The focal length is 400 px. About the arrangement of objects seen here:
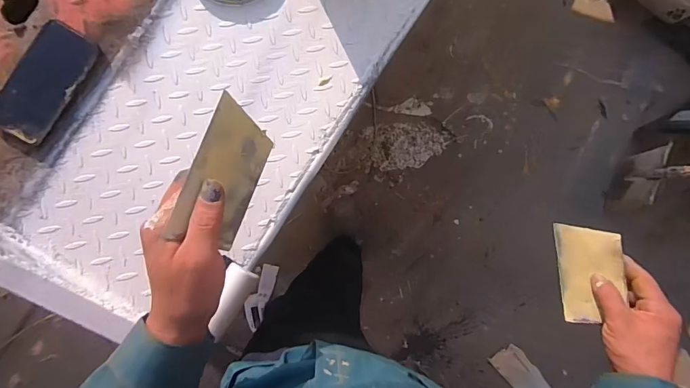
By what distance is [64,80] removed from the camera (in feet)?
1.776

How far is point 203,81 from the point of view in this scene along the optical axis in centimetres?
57.5

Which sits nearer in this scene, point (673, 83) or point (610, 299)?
point (610, 299)

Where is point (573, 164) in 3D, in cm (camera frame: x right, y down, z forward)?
(83.7, -10.8, 146.4)

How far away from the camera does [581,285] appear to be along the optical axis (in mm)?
537

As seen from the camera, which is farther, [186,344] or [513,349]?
[513,349]

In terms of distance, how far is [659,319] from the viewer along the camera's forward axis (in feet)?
1.514

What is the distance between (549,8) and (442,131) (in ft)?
2.038

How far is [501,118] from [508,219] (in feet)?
1.226

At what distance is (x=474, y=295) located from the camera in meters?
1.477

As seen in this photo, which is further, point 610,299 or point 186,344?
point 610,299

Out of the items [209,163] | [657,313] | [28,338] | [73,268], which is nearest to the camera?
[209,163]

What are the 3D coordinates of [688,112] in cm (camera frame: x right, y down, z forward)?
(110.0, -26.2, 128.1)

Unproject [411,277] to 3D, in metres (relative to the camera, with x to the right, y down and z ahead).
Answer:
(0.248, 0.311, 1.485)

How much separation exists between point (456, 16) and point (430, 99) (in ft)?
1.076

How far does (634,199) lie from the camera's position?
1233mm

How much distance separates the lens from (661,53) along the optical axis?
1442mm

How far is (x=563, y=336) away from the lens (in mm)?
1420

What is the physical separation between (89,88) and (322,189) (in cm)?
98.0

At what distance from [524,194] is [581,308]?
100.1 centimetres

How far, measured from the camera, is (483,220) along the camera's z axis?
146.4 cm

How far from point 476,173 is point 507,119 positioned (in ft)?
0.766

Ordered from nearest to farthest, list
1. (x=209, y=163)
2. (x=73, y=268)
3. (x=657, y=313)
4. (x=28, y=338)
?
(x=209, y=163) < (x=657, y=313) < (x=73, y=268) < (x=28, y=338)
